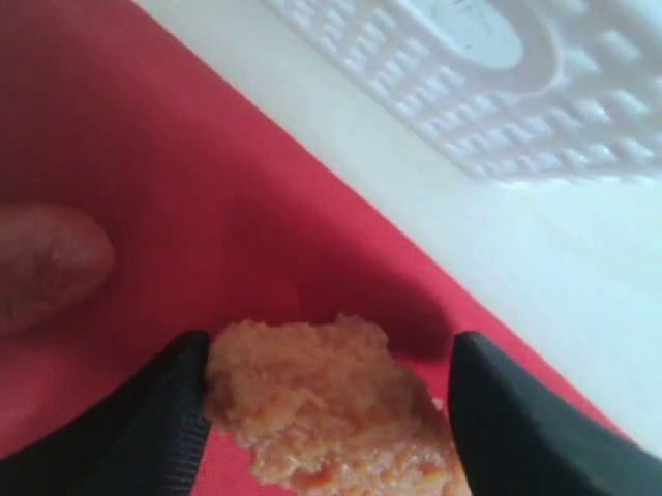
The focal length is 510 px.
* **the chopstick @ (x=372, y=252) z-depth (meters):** No chopstick in this image
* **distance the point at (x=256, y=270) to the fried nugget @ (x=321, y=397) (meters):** 0.034
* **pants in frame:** No
